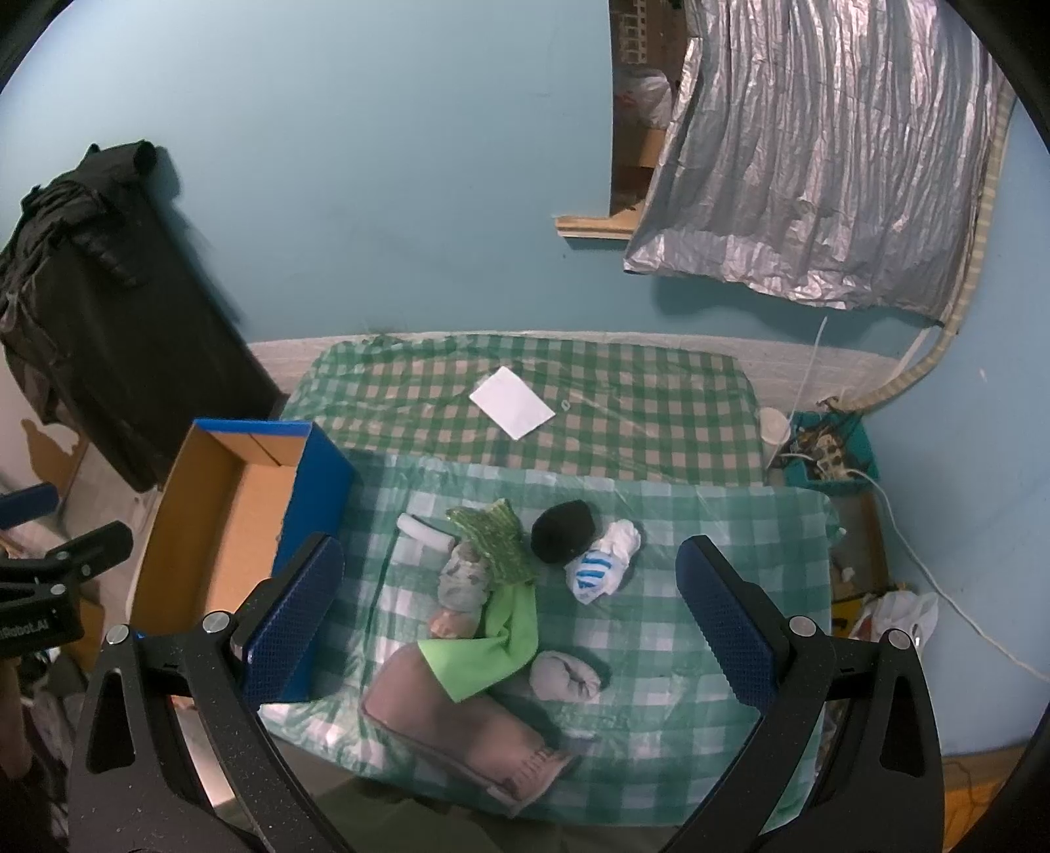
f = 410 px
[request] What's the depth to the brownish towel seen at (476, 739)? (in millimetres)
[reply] 276 mm
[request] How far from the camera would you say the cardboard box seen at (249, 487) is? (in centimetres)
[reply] 49.6 cm
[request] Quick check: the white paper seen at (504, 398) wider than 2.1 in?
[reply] Yes
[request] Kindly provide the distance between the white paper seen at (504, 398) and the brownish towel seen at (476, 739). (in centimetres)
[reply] 74.7 cm
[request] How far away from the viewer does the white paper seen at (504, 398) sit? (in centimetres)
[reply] 94.2 cm
